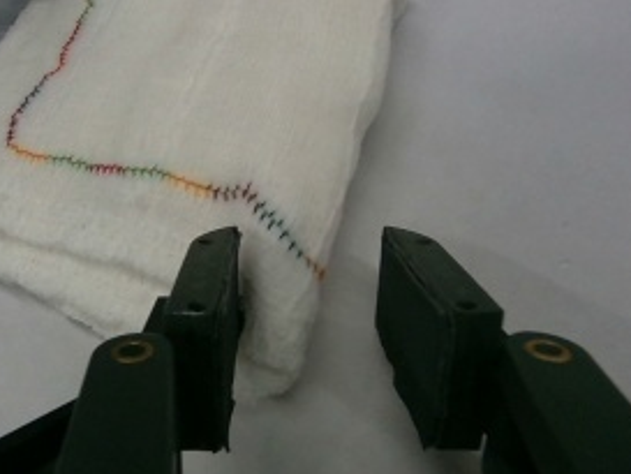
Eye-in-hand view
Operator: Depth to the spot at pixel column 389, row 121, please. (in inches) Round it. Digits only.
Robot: 6
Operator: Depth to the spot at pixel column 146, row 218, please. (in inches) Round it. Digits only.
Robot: 5
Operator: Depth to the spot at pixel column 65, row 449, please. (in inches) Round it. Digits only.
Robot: 2
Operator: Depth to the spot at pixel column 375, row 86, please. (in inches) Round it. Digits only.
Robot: 5
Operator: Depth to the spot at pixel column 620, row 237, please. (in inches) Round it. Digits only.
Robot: 5
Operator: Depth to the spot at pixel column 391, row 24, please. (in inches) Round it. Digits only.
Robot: 6
